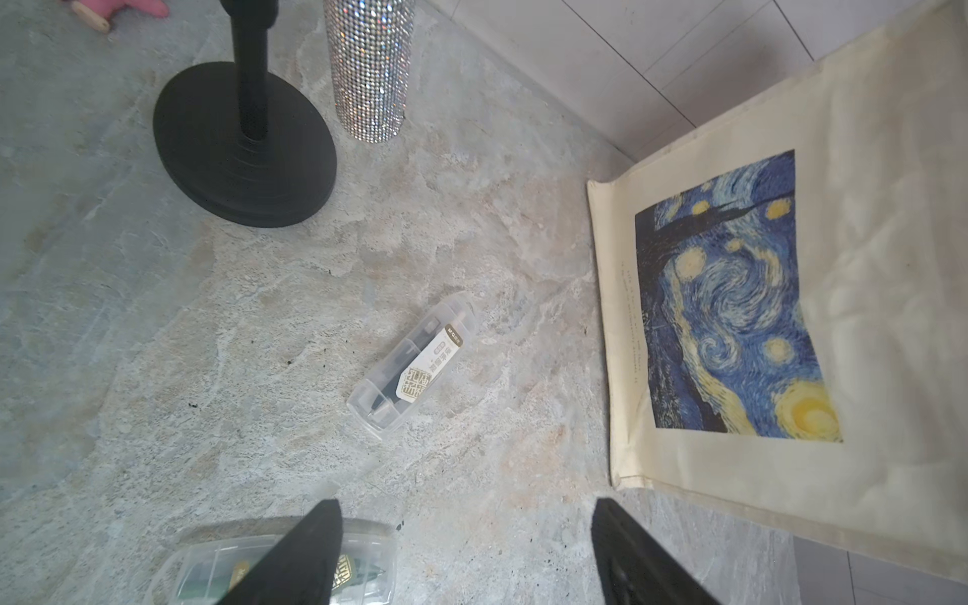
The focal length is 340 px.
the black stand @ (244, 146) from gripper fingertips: 0.27 meters
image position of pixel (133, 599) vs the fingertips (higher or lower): lower
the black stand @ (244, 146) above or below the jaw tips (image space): above
